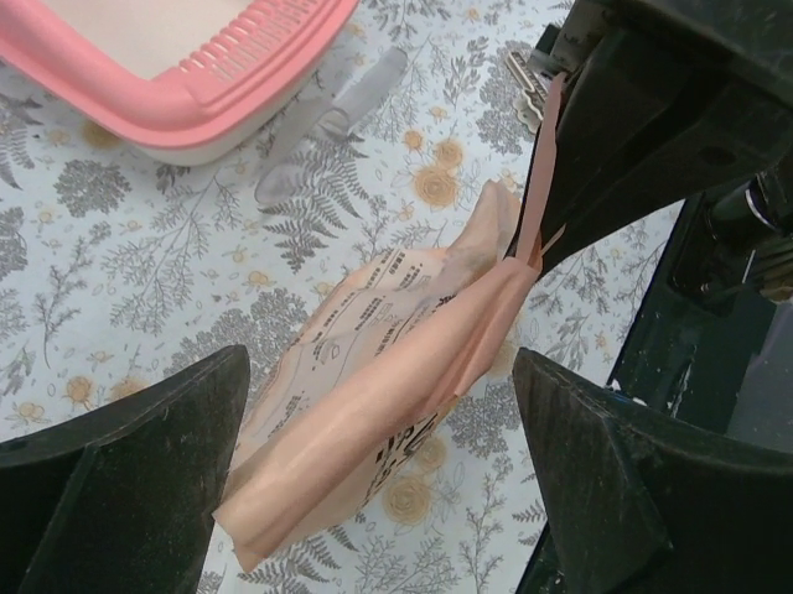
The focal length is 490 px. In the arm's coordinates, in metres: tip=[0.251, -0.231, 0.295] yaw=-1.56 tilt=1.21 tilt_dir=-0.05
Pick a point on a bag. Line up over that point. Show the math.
Bag: at (359, 396)
Going straight down, the gripper lands at: (382, 360)
Gap right in the picture: about -0.008 m
Gap up in the picture: about -0.013 m
Picture right, in the arm's axes = (cos(yaw), sin(yaw)) = (cos(-1.56), sin(-1.56)) = (0.011, -1.000)
Picture up, in the arm's axes = (-sin(yaw), cos(yaw)) = (1.000, 0.011)
Move = gap right * picture right + gap up * picture up = -0.008 * (0.011, -1.000) + (-0.013) * (1.000, 0.011) = (-0.013, 0.008) m
Goal = tip + move = (0.251, -0.231) + (-0.013, 0.008) = (0.238, -0.223) m
Distance to move = sqrt((-0.013)^2 + 0.008^2) = 0.015 m
Lined up to begin with (within 0.02 m)? 0.015 < 0.02, so yes
